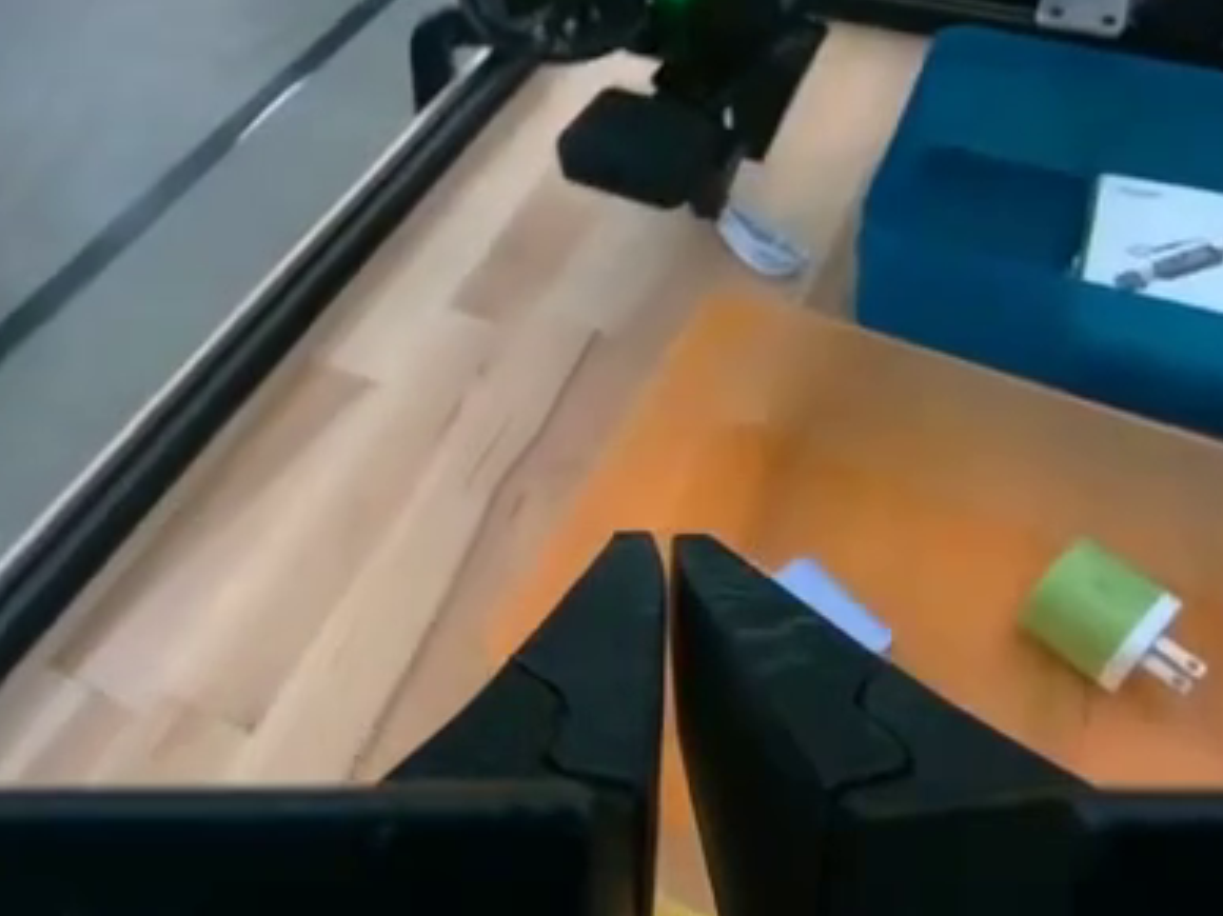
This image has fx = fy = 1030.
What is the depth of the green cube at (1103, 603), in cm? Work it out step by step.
True size ≈ 4.0 cm
Edges: (1059, 659), (1132, 567)
Size in pixels = √((1132 - 1059)² + (659 - 567)²) = 117 px
Depth = focal length × true size / size in pixels = 1030 × 4.0 / 117 = 35.2 cm
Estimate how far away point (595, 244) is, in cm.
53.1
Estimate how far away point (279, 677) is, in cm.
36.3
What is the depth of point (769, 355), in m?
0.424
